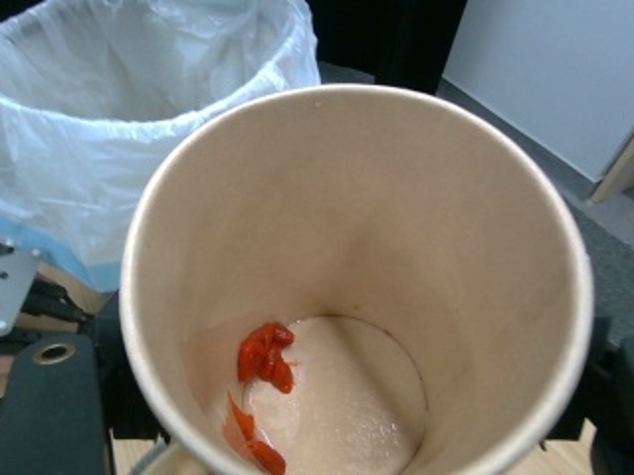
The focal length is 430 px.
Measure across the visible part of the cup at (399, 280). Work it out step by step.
True size ≈ 7.4 cm
Endpoints: (121, 280), (591, 280)
Apparent size = 591 - 121 = 470 px
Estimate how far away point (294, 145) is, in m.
0.101
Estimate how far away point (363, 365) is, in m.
0.156
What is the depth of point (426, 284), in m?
0.127
